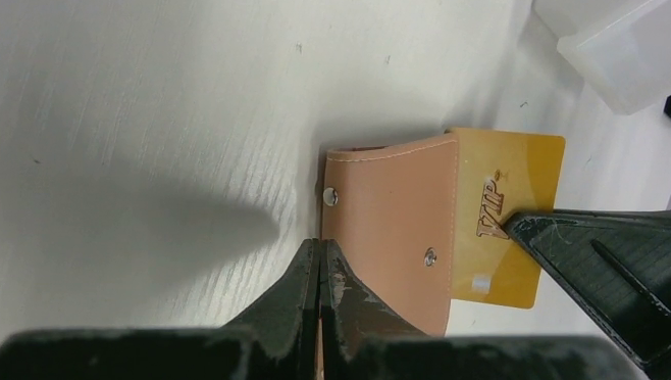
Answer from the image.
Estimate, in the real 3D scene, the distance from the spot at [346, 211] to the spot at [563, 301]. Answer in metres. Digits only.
0.327
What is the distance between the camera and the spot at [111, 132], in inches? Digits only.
4.3
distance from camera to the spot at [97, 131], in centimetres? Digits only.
10.7
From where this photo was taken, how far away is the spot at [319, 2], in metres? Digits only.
0.143
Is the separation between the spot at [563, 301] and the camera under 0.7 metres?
Yes.
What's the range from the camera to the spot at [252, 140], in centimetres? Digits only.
13.8
